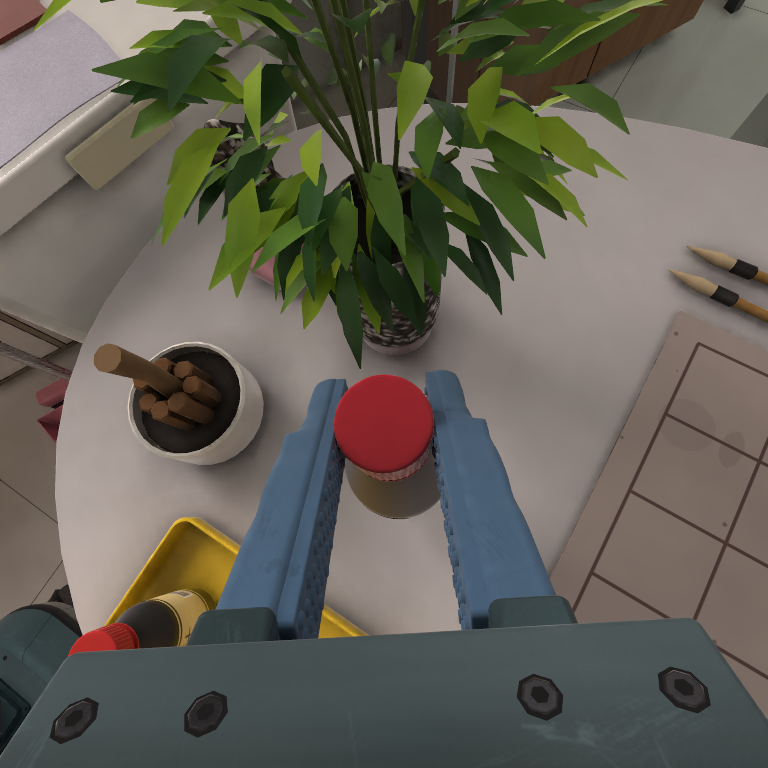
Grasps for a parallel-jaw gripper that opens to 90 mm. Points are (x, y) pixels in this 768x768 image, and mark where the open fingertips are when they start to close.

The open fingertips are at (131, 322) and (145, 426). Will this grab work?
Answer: Yes

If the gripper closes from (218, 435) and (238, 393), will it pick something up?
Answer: No

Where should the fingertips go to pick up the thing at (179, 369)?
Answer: [[121, 400], [156, 346]]

